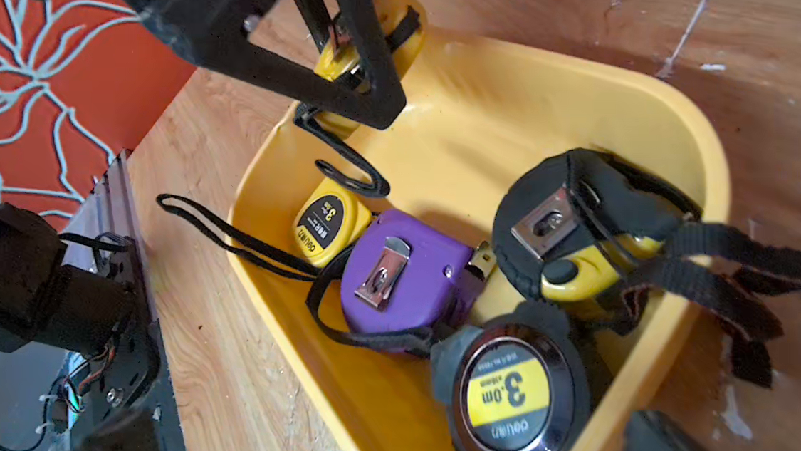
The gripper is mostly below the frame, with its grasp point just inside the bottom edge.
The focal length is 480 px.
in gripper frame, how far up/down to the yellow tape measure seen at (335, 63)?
Up by 0.031 meters.

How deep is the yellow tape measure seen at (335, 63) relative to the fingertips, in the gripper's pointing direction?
Approximately 0.147 meters.

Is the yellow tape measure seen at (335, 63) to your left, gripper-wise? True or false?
true

